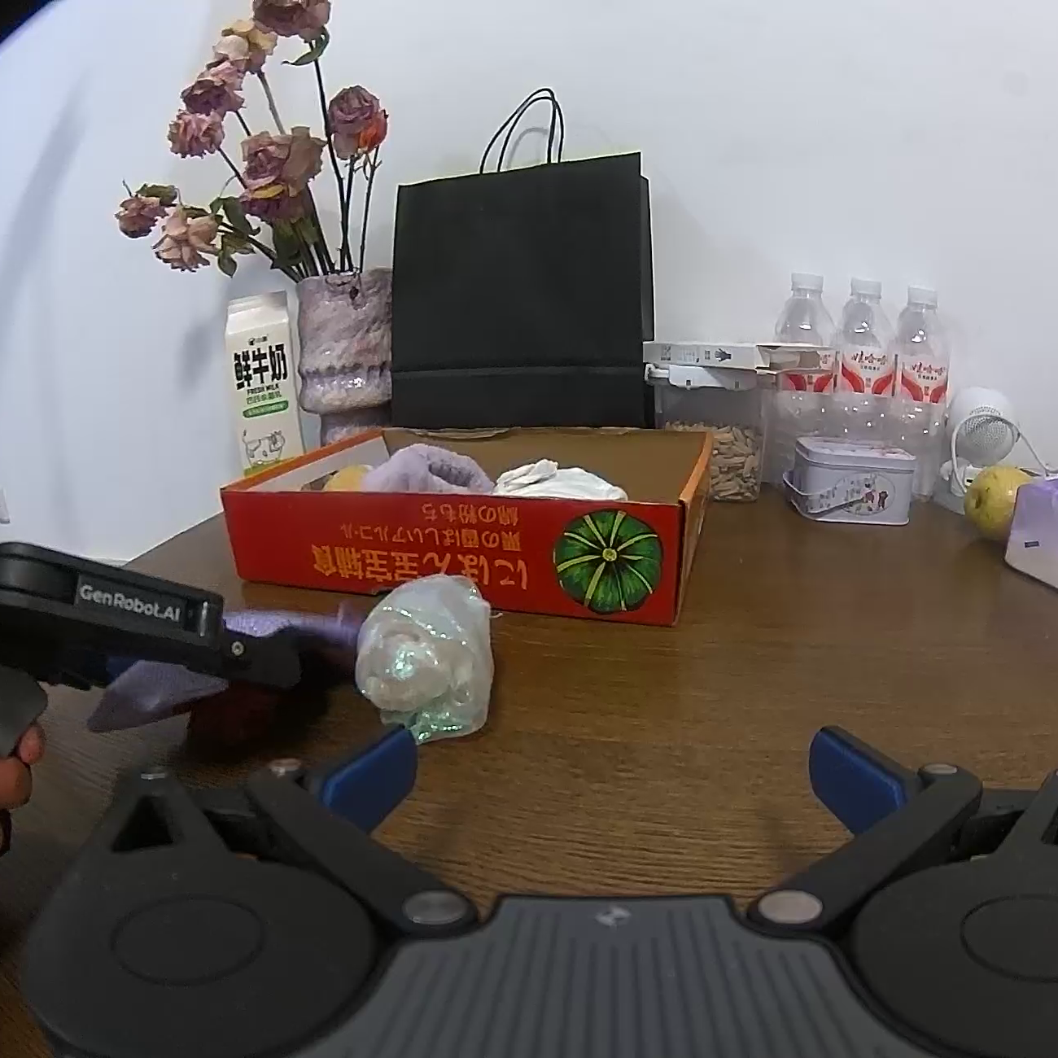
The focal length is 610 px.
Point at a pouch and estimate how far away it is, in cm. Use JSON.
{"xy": [150, 692], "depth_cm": 17.2}
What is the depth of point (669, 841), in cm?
19.1
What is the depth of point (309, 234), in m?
0.475
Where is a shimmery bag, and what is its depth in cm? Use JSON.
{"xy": [427, 644], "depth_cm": 21.6}
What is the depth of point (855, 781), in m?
0.108
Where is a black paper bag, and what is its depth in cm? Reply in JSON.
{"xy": [525, 302], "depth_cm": 50.2}
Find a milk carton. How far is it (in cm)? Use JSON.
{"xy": [264, 383], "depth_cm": 52.7}
